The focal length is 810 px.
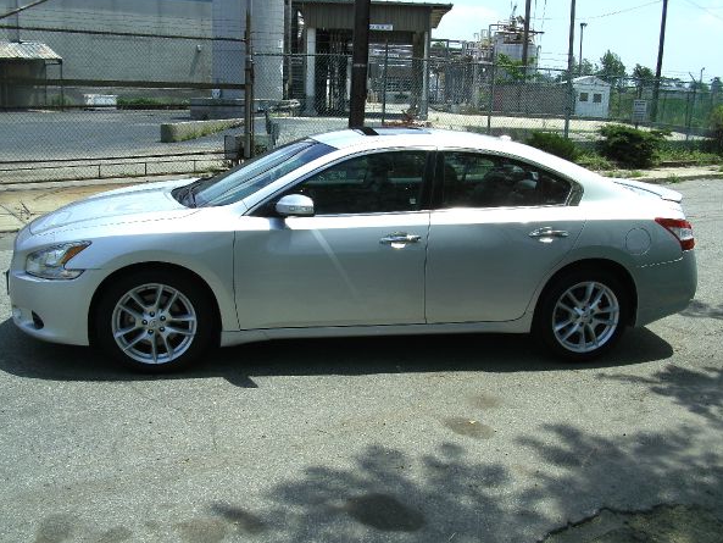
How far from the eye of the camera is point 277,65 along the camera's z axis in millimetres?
33911

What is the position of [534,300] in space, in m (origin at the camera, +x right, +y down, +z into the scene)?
(1.20, 0.20, 5.61)

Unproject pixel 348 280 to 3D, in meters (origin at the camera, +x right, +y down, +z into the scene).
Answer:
(-0.09, 0.06, 5.28)

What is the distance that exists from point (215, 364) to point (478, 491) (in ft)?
7.37

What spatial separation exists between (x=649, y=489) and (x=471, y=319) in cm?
186

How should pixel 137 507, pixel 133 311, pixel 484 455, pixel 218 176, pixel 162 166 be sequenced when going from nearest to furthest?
pixel 137 507 → pixel 484 455 → pixel 133 311 → pixel 218 176 → pixel 162 166

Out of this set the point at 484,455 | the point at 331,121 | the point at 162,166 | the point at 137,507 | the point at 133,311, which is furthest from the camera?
the point at 331,121

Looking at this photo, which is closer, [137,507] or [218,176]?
[137,507]

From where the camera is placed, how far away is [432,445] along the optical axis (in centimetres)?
440

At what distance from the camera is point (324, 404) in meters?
4.91

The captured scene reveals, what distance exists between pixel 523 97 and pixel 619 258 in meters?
25.9

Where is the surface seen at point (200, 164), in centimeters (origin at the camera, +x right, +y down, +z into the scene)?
(-313, -209, 1580)

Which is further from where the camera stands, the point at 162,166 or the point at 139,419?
the point at 162,166

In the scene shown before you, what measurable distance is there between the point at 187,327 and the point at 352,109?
6500 mm

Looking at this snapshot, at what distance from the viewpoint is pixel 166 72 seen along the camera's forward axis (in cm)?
4980

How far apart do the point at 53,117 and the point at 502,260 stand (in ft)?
94.6

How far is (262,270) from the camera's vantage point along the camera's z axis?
5184 mm

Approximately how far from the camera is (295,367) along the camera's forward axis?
5485 millimetres

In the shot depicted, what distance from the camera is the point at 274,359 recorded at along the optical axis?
5638 mm

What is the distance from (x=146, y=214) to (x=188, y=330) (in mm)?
805

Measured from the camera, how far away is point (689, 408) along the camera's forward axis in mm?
5043

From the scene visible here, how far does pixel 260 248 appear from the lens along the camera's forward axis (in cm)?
517

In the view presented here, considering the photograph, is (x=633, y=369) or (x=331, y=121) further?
(x=331, y=121)
